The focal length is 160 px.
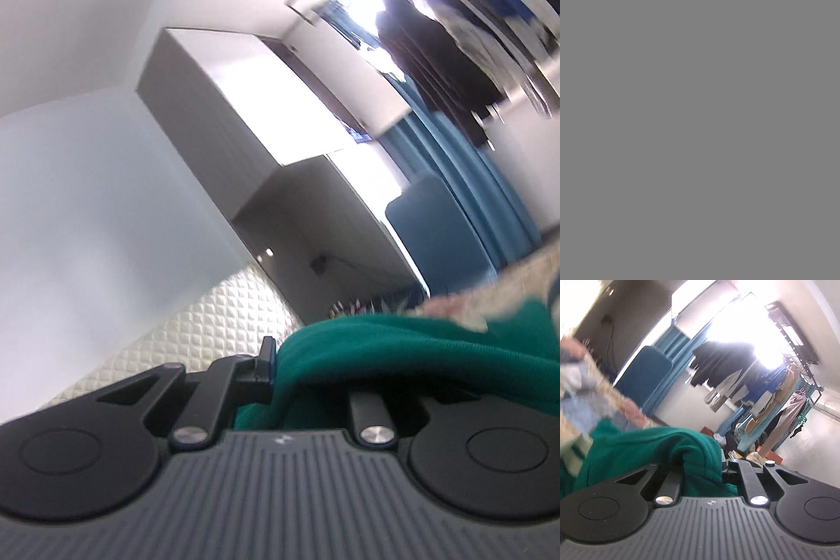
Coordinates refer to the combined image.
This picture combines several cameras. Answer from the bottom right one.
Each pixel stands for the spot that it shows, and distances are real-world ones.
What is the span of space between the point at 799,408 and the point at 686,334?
186.9 cm

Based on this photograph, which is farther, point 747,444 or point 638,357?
point 747,444

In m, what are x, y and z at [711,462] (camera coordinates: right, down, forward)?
(0.007, 0.026, 0.096)

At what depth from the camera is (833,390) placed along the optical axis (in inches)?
80.47

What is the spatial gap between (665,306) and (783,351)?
1782 mm

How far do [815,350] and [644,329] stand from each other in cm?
219.9

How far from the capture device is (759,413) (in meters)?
1.793

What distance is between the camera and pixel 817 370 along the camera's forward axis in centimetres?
202.8

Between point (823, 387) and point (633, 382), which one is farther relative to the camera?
point (823, 387)

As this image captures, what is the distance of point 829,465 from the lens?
1659mm

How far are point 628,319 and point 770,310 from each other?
5.530 ft

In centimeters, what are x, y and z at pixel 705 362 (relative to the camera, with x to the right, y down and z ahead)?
(5.1, -58.7, 158.8)

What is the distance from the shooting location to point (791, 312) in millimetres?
1457

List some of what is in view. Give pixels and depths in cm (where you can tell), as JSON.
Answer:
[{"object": "patterned bedspread", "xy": [611, 392], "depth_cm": 91.7}, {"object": "green fleece garment", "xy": [644, 448]}, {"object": "clothes rack", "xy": [777, 401], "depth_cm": 178.4}]

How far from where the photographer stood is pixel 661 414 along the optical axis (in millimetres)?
2539

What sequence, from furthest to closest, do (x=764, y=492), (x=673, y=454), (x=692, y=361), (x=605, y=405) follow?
(x=692, y=361)
(x=605, y=405)
(x=673, y=454)
(x=764, y=492)

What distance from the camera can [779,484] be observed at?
6.8cm

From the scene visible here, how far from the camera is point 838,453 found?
1634 millimetres
